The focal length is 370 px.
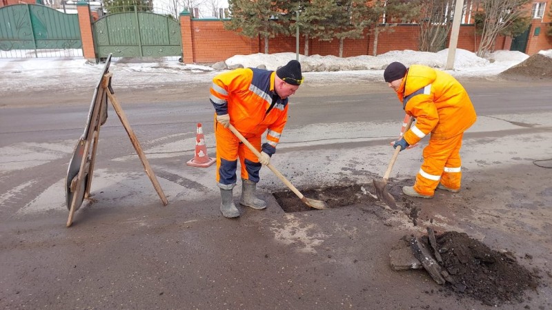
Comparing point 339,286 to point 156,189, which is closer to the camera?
point 339,286

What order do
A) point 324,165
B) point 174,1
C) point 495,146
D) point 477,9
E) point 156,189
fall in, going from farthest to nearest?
point 174,1 → point 477,9 → point 495,146 → point 324,165 → point 156,189

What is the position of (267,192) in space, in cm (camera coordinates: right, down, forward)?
(-10, 44, 432)

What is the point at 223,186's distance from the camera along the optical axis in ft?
12.1

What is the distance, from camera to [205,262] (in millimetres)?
2998

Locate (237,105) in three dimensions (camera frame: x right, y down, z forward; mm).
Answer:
(-359, -461, 3422)

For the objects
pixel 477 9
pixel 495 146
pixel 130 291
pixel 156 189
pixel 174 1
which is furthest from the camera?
pixel 174 1

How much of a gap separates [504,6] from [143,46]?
19.0 meters

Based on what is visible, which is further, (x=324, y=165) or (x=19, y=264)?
(x=324, y=165)

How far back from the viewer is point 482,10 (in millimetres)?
21656

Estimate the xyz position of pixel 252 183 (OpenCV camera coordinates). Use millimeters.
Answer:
(-242, 300, 3891)

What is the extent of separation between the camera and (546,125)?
24.6 feet

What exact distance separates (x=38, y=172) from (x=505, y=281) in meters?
5.24

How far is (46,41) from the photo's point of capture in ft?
57.5

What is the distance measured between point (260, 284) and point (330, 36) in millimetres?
16661

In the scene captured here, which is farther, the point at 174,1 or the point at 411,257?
the point at 174,1

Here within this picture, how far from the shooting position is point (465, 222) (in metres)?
3.68

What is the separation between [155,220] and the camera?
3645mm

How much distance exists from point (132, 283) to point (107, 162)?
2.89 m

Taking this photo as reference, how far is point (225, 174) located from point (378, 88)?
974 centimetres

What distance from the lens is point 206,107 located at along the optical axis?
8.85 m

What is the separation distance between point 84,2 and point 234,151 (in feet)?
53.9

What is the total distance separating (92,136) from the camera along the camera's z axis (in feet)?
11.3
